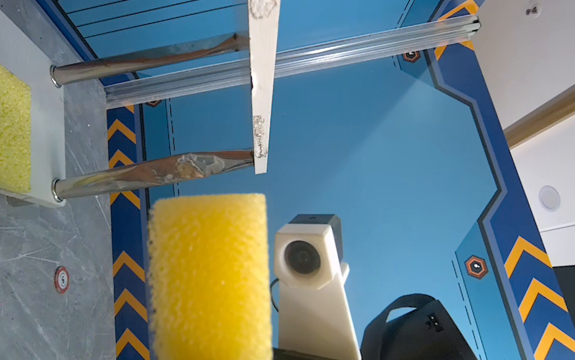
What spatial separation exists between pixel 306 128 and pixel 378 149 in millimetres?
176

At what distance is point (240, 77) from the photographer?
0.905 metres

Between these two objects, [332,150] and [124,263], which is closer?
[124,263]

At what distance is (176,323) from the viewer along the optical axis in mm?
74

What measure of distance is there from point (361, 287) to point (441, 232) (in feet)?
0.697

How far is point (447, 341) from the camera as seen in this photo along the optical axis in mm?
262

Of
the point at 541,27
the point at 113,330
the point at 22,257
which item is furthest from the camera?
the point at 541,27

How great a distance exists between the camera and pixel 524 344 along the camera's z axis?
82.0 cm

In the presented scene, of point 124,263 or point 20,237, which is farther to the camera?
point 124,263

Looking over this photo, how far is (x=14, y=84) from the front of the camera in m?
0.337

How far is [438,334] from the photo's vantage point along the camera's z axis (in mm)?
266

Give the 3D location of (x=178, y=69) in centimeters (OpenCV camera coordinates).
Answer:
(-28.6, -27.0, 87.8)

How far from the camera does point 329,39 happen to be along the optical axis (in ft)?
3.019

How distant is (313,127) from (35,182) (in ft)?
2.143

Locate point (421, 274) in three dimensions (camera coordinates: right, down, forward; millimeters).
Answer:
(279, 193, 838)

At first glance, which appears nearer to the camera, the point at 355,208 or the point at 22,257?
the point at 22,257

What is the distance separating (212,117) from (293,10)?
305 mm

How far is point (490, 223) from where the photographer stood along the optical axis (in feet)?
2.880

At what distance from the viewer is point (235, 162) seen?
17.45 inches

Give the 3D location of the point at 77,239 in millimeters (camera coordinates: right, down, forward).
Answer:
(-383, 102, 580)

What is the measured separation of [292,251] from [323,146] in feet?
2.286

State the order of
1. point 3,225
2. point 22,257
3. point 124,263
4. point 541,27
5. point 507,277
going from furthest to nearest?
point 541,27 → point 507,277 → point 124,263 → point 22,257 → point 3,225

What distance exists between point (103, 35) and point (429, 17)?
0.770m
